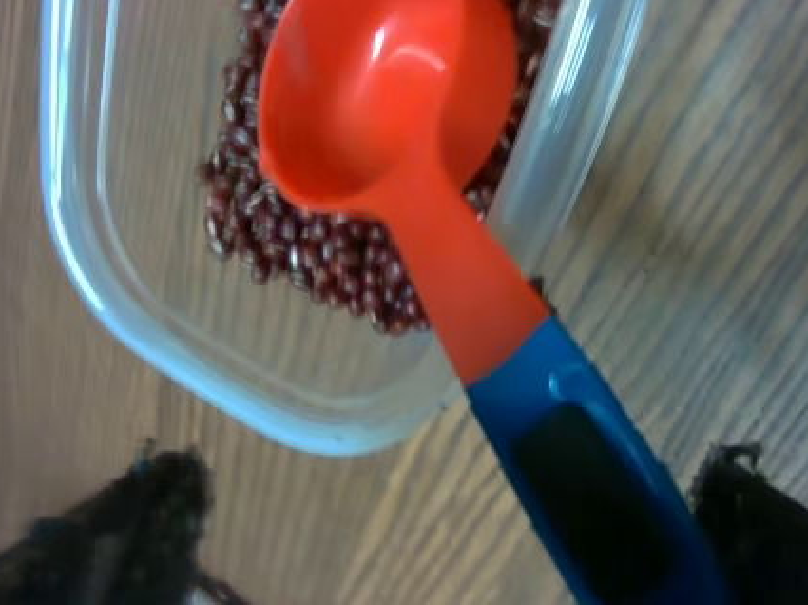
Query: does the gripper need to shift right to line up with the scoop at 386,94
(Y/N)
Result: N
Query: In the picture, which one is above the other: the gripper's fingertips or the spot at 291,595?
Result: The gripper's fingertips appear above the spot at 291,595 in the picture.
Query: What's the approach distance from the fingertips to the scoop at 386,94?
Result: Still 8 centimeters.
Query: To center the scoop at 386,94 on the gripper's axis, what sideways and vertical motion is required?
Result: Shift 2 centimeters left and 5 centimeters up.
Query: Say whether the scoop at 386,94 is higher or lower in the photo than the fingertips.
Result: The scoop at 386,94 is higher in the photo.
